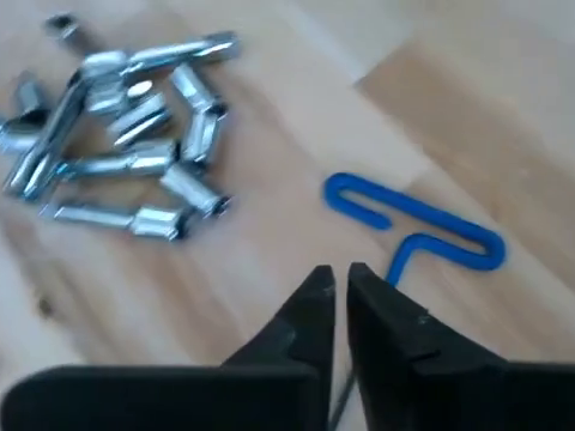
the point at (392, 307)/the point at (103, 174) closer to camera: the point at (392, 307)
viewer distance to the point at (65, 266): 17.7 centimeters
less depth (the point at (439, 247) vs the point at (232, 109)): the point at (439, 247)
